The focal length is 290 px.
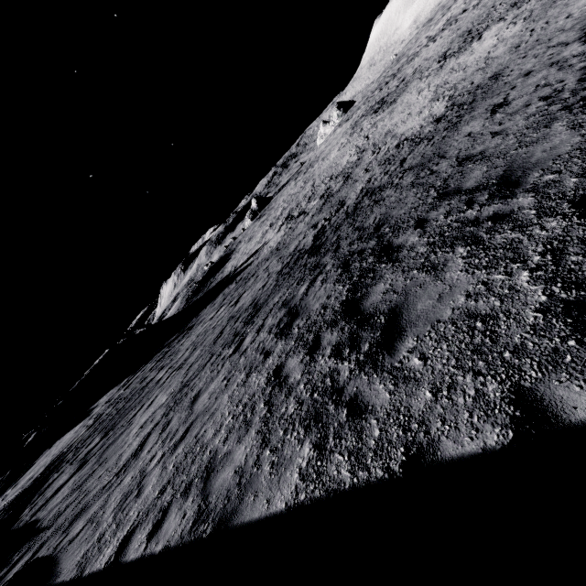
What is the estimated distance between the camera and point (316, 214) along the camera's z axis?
23109 mm

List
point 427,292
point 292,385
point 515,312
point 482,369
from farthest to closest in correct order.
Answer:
point 292,385
point 427,292
point 515,312
point 482,369

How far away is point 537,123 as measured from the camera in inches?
281

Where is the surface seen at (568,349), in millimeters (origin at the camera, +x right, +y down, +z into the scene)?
(2483, 508, 2645)

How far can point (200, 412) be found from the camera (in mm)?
7805

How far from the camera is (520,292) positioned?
3514 millimetres

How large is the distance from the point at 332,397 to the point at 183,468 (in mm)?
3831

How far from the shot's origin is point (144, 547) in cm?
483

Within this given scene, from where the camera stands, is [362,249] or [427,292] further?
[362,249]

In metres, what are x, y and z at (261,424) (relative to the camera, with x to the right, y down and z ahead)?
(-0.57, 2.37, 5.28)

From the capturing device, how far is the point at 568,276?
323 centimetres

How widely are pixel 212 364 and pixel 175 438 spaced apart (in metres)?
3.22

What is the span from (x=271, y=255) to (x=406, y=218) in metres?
17.0

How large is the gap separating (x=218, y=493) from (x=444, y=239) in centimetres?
608

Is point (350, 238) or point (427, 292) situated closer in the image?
point (427, 292)

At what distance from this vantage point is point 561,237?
3736 millimetres

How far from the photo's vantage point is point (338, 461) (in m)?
3.46

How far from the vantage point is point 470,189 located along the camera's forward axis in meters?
6.85

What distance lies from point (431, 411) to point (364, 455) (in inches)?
34.8

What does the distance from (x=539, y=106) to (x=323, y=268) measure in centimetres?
731

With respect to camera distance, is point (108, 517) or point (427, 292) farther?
point (108, 517)

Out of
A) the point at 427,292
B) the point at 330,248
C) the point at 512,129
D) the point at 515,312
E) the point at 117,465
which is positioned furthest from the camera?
the point at 330,248

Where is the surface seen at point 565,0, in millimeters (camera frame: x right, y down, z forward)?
(12812, -13760, 13781)
